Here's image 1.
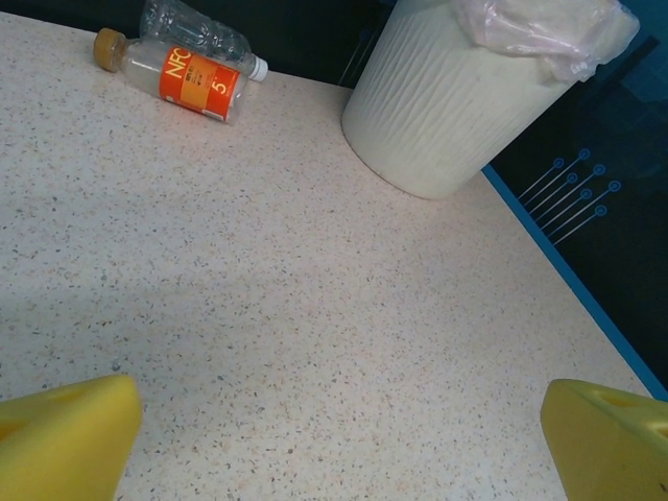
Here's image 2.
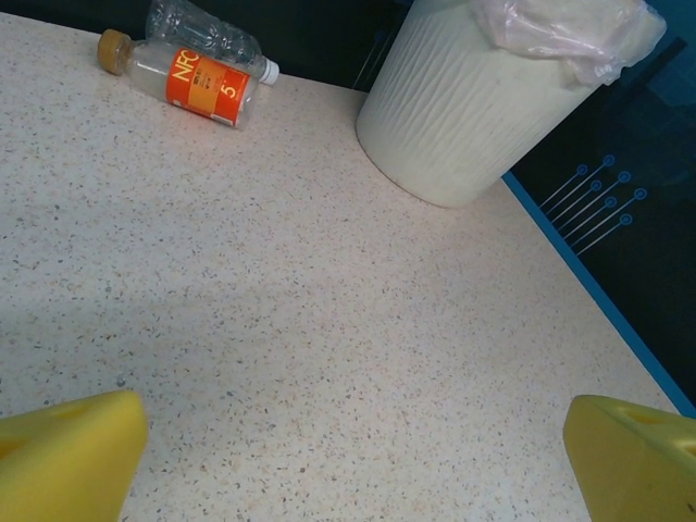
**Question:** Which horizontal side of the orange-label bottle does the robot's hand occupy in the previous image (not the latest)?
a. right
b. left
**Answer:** a. right

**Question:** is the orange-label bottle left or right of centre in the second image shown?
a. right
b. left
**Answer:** b. left

